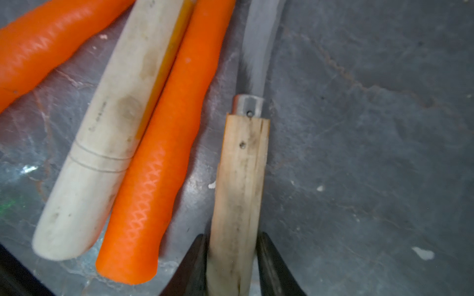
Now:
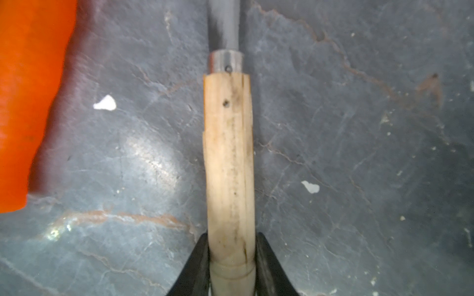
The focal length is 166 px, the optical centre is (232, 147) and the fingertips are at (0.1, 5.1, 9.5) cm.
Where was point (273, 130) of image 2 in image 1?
[377, 198]
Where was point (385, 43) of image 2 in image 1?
out of view
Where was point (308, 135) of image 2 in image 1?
[418, 201]
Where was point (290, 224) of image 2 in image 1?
[401, 291]
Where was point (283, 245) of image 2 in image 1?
out of view
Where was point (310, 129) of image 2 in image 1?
[420, 195]
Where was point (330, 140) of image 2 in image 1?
[445, 204]
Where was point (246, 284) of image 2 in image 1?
out of view
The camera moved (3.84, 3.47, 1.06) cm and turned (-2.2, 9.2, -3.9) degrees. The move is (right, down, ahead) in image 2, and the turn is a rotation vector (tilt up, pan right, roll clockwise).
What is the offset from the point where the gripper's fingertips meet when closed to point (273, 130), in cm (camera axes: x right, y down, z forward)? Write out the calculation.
Match in image 1: (377, 198)
Lens distortion: small, but non-square pixels can throw off triangulation
Depth ≈ 8.9 cm
Right of the camera = (x − centre x) × depth ÷ focal length = (273 − 232) × 8.9 ÷ 166 = 2.2 cm
Down from the camera = (y − centre y) × depth ÷ focal length = (130 − 147) × 8.9 ÷ 166 = -0.9 cm
From the fingertips = (right, down, depth) − fingertips = (2.2, -0.9, 8.9) − (0.1, 5.1, 9.5) = (2.1, -6.0, -0.6) cm
Between the fingers? no
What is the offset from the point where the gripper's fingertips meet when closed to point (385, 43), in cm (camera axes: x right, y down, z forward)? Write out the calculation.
Match in image 1: out of view, so can't triangulate
Depth ≈ 8.6 cm
Right of the camera ≈ 8.0 cm
Down from the camera ≈ -5.0 cm
From the fingertips = (right, down, depth) − fingertips = (8.0, -5.0, 8.6) − (0.1, 5.1, 9.5) = (7.9, -10.1, -0.9) cm
Between the fingers? no
